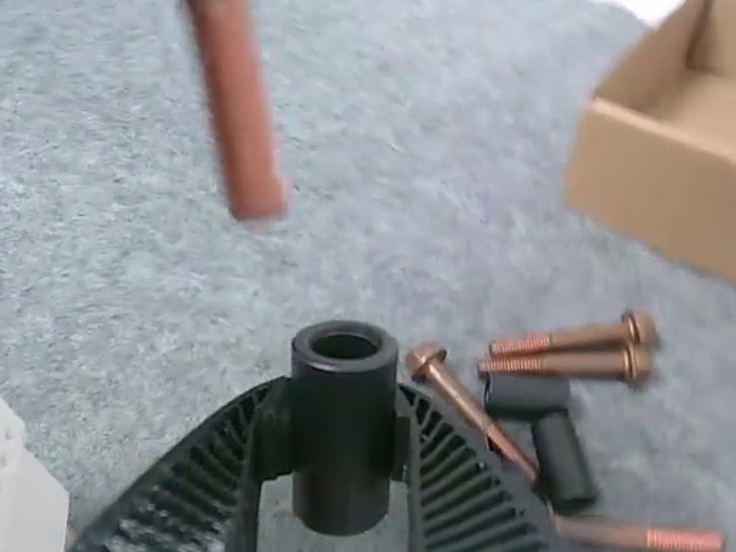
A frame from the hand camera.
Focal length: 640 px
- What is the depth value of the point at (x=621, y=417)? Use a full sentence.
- Seen from the camera, the point at (x=621, y=417) lies at a depth of 27.5 cm.
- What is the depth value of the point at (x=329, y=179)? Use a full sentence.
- Seen from the camera, the point at (x=329, y=179) lies at a depth of 38.1 cm.
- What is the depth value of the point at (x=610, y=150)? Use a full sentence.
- Seen from the camera, the point at (x=610, y=150) lies at a depth of 31.4 cm.
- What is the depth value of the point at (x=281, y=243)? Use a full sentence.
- Seen from the camera, the point at (x=281, y=243) lies at a depth of 34.8 cm.
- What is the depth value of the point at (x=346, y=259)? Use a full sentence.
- Seen from the camera, the point at (x=346, y=259) lies at a depth of 34.0 cm.
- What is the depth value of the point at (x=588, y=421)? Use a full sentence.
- Seen from the camera, the point at (x=588, y=421) lies at a depth of 27.4 cm.
